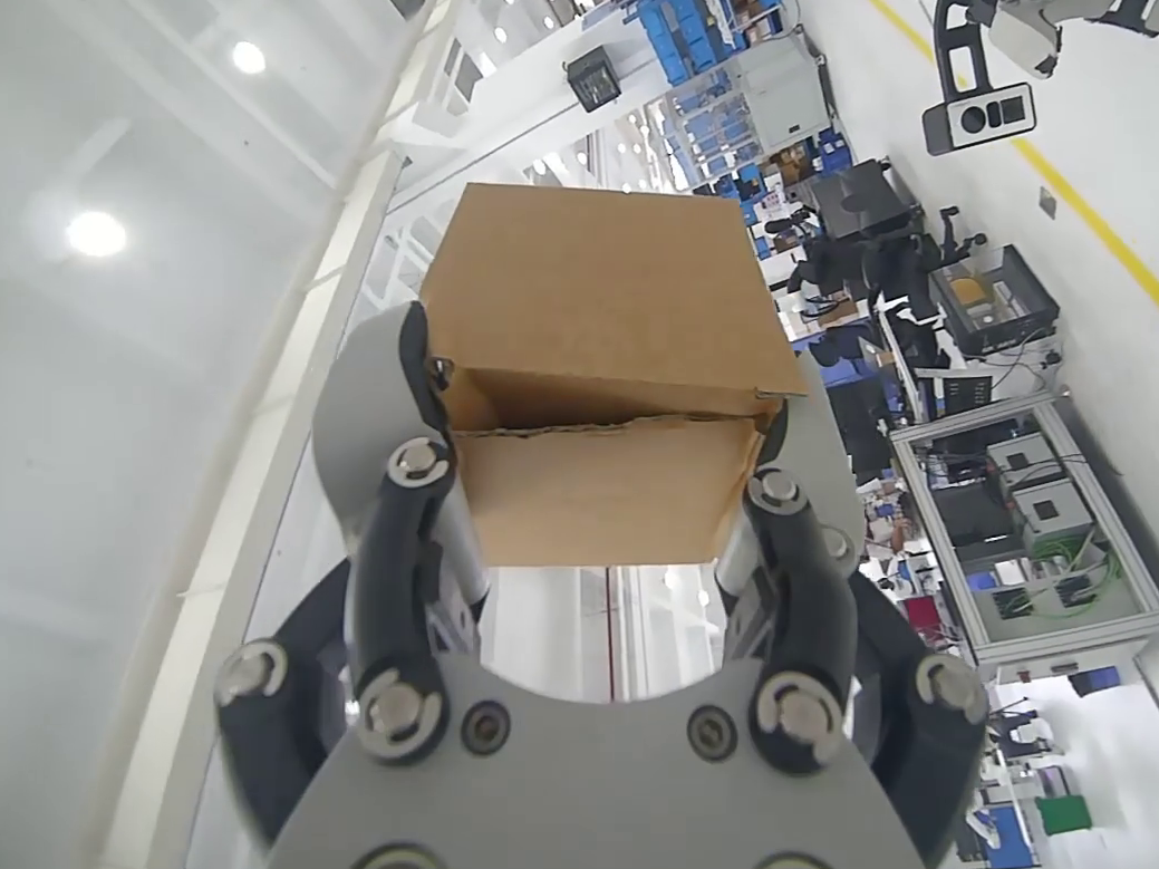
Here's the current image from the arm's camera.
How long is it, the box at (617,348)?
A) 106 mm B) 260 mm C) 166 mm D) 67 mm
A
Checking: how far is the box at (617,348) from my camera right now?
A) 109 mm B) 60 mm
A
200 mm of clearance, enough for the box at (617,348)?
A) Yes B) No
A
